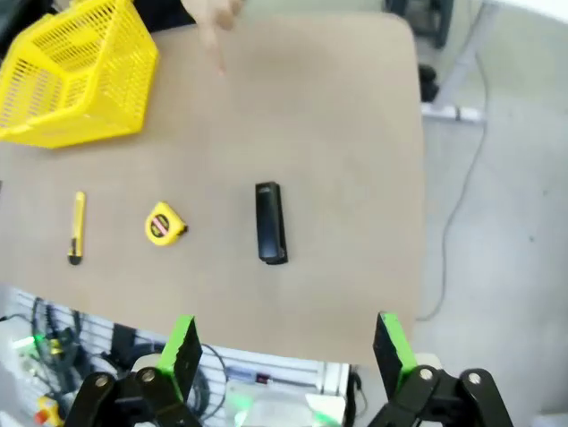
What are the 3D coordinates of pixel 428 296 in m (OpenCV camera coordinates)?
(0.615, 0.352, 1.264)

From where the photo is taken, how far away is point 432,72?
128.4 centimetres

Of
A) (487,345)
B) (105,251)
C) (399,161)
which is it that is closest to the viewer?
(399,161)

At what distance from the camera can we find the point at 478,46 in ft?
2.53

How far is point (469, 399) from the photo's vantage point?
3.00 inches

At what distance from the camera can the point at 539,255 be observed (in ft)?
3.85

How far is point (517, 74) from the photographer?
1283 millimetres

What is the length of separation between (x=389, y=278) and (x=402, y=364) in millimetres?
364

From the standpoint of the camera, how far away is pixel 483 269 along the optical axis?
1.23 metres

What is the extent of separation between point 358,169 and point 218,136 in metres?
0.23

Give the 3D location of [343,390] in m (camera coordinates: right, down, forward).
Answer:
(0.117, 0.345, 0.563)

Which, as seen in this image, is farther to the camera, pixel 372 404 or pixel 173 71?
pixel 372 404

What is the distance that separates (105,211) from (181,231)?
182 mm

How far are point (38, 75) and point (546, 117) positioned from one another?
2028 mm

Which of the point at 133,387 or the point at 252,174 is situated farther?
the point at 252,174

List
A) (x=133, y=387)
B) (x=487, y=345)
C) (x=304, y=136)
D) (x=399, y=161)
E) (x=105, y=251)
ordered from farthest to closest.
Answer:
(x=487, y=345) > (x=105, y=251) > (x=304, y=136) > (x=399, y=161) > (x=133, y=387)

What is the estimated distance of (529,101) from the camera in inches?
49.54

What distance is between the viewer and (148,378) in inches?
3.44

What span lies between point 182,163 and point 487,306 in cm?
135.8

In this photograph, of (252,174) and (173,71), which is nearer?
(252,174)

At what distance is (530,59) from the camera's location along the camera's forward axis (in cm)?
127.0

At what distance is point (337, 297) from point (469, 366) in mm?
1197

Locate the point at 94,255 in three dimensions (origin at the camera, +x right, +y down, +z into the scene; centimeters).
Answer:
(-35.9, 7.8, 54.1)
